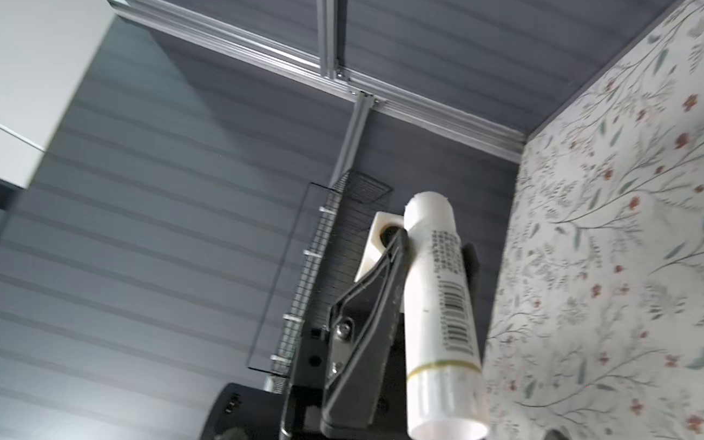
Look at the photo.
- Depth order question: does point (297, 305) come after the barcoded glue stick @ (440, 318) going away from the camera? Write 1 for yes and 0 for no.
- 1
- Note to self: check how much farther point (213, 382) is from the camera than point (638, 162).
- roughly 0.303 metres
- What distance separates point (287, 439) from the camera?
- roughly 0.164 metres
- How much distance separates the camera from point (131, 178)?
- roughly 0.787 metres
- Please determine how far apart point (287, 439) and point (638, 162) are.
- roughly 0.467 metres
- Using depth, how far is the barcoded glue stick @ (440, 318) from point (213, 382)?
- roughly 0.701 metres
